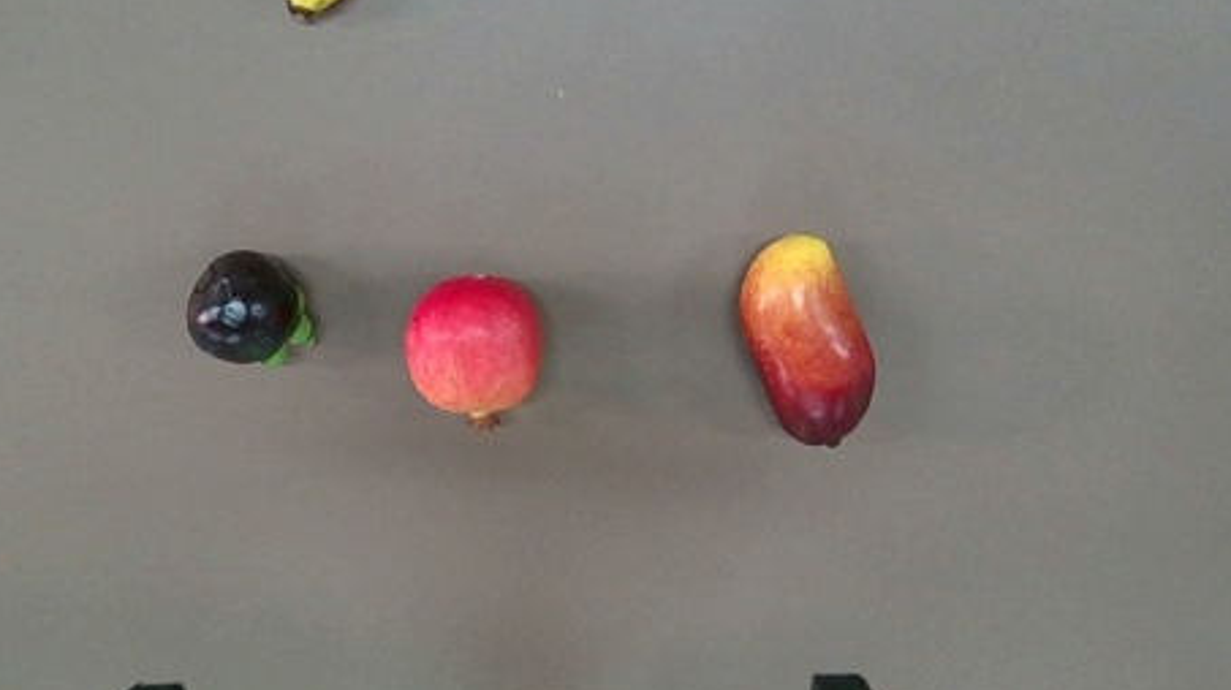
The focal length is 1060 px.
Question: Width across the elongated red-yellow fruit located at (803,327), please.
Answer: 5.9 cm

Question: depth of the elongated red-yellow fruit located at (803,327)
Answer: 56.9 cm

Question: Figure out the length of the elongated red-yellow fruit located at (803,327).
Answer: 11.3 cm

